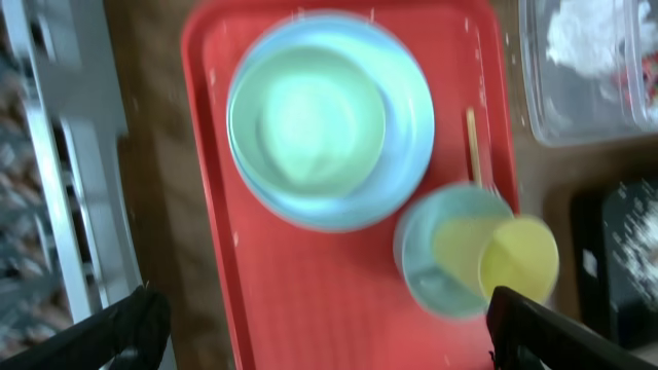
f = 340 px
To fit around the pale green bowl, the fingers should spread 14.3 cm.
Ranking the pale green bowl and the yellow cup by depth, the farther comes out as the pale green bowl.
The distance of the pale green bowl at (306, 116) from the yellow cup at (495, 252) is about 19.3 cm.
